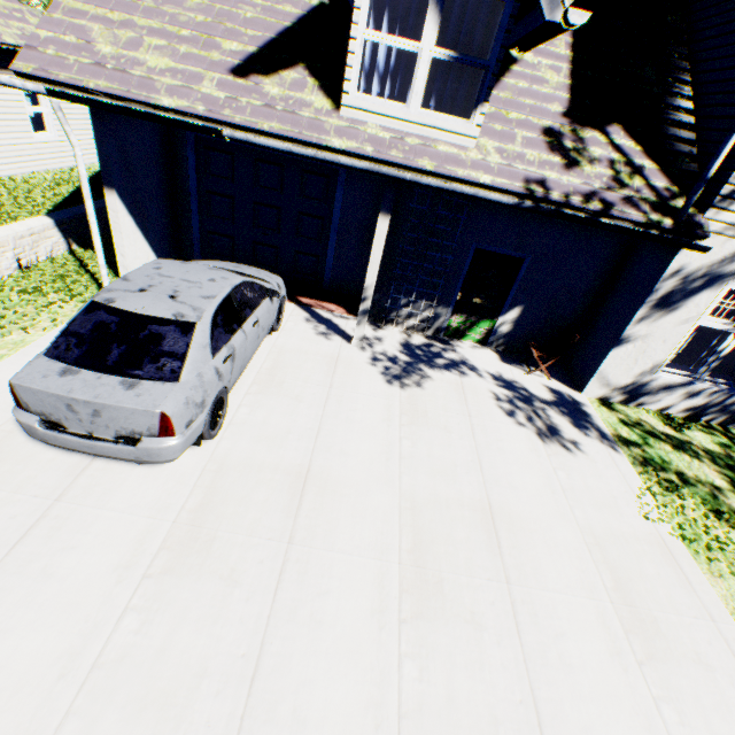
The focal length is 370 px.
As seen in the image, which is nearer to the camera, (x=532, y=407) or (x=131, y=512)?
(x=131, y=512)

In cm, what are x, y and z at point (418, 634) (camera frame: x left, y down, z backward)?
(-50, 259, -357)

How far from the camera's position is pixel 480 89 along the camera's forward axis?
17.4 feet

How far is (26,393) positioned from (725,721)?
24.7 feet

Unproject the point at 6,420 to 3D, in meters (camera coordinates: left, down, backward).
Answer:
(4.48, 0.66, -4.56)

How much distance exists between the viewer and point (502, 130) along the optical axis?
19.2 feet

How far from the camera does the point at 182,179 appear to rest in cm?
840

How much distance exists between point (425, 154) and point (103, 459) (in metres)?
6.03

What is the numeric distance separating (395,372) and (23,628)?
18.7 ft

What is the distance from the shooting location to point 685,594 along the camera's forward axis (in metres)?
4.50

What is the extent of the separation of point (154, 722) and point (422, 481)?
3.49 meters

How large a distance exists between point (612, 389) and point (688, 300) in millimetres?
2125

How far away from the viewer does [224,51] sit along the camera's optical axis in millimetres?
5680

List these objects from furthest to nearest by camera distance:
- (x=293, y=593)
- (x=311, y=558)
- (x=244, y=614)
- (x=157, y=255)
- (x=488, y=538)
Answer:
(x=157, y=255) → (x=488, y=538) → (x=311, y=558) → (x=293, y=593) → (x=244, y=614)

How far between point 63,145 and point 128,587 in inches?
663

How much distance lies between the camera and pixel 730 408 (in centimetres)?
778

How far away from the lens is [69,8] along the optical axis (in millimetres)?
5578

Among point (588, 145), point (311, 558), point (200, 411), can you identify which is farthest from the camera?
point (588, 145)

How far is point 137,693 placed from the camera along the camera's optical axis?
9.36 feet

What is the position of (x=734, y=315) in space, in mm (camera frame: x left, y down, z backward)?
(-7032, -1001, -7043)

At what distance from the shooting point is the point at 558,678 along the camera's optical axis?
138 inches

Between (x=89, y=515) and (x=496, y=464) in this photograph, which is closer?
(x=89, y=515)

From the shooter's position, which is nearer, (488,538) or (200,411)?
(200,411)
